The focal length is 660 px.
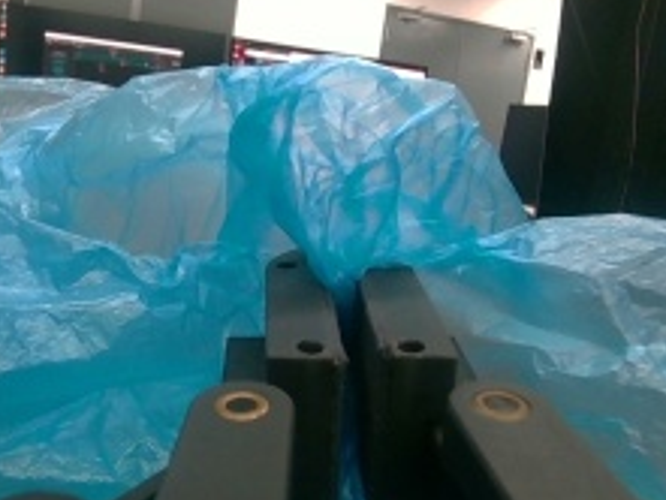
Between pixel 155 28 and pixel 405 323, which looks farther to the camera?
pixel 155 28

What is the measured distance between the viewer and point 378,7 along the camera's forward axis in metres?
4.050

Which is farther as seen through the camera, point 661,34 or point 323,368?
point 661,34

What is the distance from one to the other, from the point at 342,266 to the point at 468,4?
4604mm

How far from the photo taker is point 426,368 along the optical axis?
81mm

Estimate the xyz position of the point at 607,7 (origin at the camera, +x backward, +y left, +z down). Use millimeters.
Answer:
(-1486, -587, -523)

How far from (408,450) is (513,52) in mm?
4768

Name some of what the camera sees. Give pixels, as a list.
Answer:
- bag [79,251]

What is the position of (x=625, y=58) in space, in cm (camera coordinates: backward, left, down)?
(-150.1, -63.1, -41.6)

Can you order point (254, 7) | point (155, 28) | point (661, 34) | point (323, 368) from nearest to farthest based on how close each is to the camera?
point (323, 368)
point (661, 34)
point (155, 28)
point (254, 7)

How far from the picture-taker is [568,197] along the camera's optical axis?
5.158 ft

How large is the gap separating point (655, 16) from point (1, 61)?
5.019 ft

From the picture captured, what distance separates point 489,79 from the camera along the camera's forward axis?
4484mm

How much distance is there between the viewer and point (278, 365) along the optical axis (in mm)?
81

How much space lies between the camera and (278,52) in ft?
6.031

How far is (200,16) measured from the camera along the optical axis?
7.074 ft

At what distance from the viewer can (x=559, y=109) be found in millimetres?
1532
